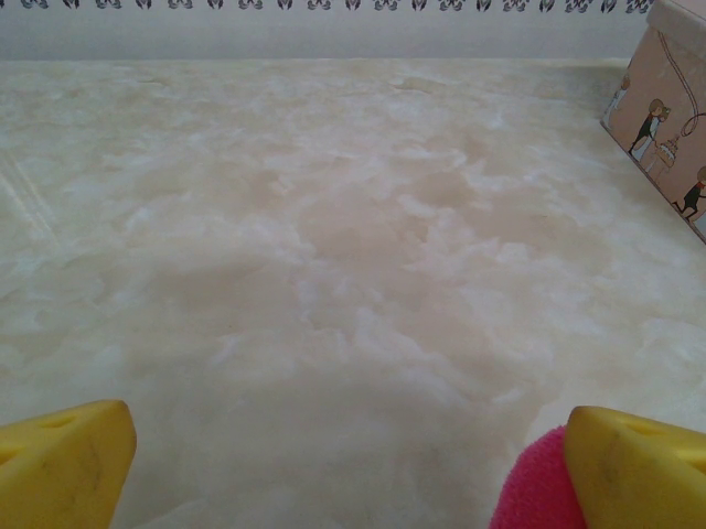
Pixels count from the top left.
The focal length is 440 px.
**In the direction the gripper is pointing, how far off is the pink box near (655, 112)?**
Around 22.1 centimetres to go.

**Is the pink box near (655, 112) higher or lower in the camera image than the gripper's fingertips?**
In the camera image, the pink box near (655, 112) appears higher than the gripper's fingertips.

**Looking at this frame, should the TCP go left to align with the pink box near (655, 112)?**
no

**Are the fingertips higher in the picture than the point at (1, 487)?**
Yes.

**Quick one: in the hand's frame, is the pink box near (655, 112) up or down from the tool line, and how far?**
Go 4.1 centimetres up.

